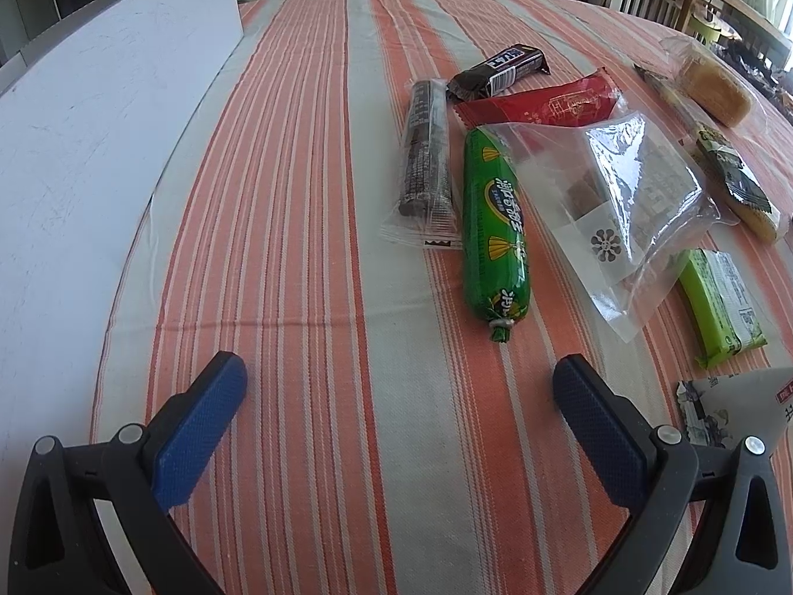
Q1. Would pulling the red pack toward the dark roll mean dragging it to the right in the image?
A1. no

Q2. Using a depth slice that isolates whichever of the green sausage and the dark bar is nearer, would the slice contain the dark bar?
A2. no

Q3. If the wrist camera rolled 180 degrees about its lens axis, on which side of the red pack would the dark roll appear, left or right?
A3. right

